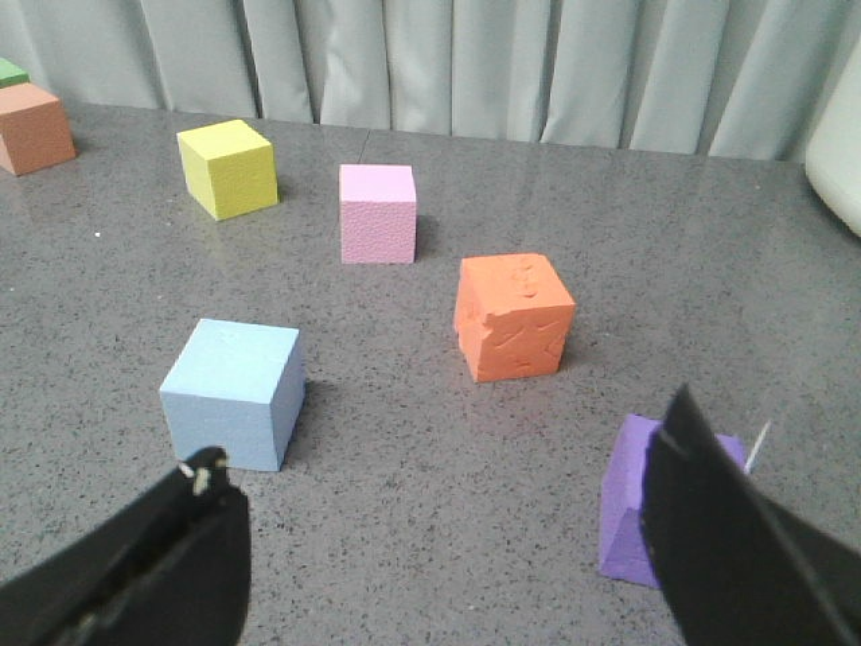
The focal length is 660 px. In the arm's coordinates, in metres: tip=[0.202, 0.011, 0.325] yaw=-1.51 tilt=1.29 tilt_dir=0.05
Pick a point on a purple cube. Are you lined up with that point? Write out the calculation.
Purple cube: pixel (623, 559)
Spot straight below the gripper: below the image
Error right in the image: about 0.096 m
Error up in the image: about 0.115 m
Image right, in the arm's axes = (cos(yaw), sin(yaw)) = (cos(-1.51), sin(-1.51)) = (0.061, -0.998)
Image up, in the arm's axes = (-sin(yaw), cos(yaw)) = (0.998, 0.061)
Move = error right * image right + error up * image up = 0.096 * (0.061, -0.998) + 0.115 * (0.998, 0.061) = (0.121, -0.089) m
Goal = tip + move = (0.202, 0.011) + (0.121, -0.089) = (0.323, -0.078) m
Distance to move = sqrt(0.121^2 + (-0.089)^2) = 0.150 m
Lined up (within 0.02 m)? 0.150 >= 0.02, so no
